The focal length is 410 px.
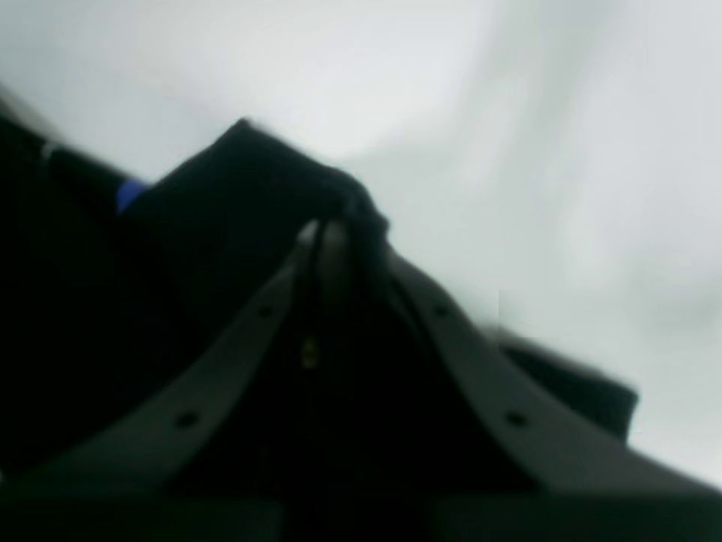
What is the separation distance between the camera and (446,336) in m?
0.077

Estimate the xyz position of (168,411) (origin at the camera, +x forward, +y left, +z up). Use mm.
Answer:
(59, 28, -20)

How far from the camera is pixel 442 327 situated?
0.262 feet

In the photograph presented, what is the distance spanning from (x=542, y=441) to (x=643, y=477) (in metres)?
0.011

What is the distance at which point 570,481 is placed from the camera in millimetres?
49

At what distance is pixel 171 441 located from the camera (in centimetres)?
5.4

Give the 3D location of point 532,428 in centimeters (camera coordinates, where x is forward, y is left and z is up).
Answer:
(5.7, -2.3, -2.2)

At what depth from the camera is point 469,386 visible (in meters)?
0.065

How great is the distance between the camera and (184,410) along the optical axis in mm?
59

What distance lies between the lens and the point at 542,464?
5.1 cm

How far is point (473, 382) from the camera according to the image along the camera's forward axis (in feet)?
0.216
